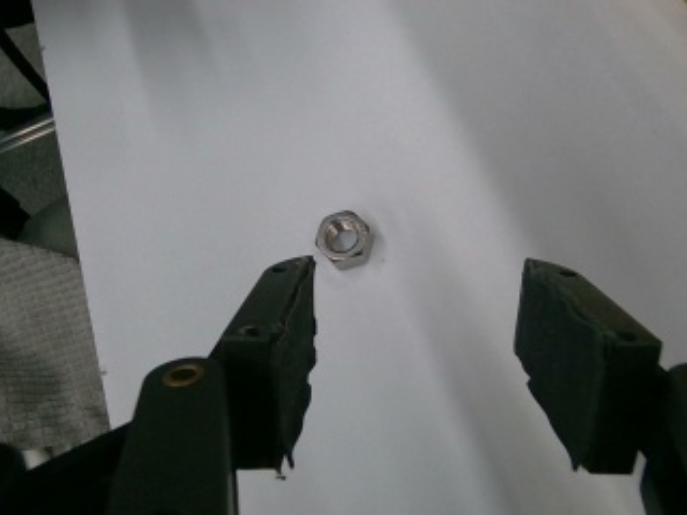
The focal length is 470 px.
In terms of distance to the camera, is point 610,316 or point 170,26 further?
point 170,26

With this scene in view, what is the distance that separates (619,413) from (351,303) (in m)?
0.13

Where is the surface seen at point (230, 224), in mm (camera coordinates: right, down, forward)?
(-52, -15, 219)

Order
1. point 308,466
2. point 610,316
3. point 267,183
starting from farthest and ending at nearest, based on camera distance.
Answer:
1. point 267,183
2. point 308,466
3. point 610,316

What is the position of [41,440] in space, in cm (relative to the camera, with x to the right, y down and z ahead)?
(-17.3, 10.6, 27.7)

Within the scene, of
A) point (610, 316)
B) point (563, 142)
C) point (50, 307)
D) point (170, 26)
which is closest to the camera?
point (610, 316)

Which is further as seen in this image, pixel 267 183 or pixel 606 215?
pixel 267 183

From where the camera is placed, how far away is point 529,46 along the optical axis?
0.22 metres

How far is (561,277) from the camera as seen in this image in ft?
0.29

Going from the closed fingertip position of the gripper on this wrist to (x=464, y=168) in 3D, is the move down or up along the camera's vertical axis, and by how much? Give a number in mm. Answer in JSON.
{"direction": "up", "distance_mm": 46}

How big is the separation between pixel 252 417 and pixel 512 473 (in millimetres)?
123

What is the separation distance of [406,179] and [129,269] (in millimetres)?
134

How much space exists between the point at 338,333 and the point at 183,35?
0.20 metres

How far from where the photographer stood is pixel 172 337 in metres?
0.21

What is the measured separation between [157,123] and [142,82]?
3.1cm

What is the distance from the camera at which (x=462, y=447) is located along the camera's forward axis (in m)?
0.17

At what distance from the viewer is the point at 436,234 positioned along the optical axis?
0.19 metres

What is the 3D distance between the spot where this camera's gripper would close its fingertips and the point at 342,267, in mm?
86

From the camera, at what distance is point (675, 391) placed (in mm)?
62

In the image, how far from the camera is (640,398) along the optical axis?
0.221ft

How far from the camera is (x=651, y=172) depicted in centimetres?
18.2

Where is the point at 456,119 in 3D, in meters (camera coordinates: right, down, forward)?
(0.052, -0.063, 0.211)

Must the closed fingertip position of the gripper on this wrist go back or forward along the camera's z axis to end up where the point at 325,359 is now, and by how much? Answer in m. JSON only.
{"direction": "forward", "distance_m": 0.076}

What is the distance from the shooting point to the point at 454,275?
0.612 feet

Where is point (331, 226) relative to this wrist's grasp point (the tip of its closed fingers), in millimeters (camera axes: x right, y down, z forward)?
(-20, -20, 86)

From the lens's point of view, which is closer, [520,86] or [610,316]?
[610,316]

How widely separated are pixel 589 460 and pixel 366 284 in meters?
0.13
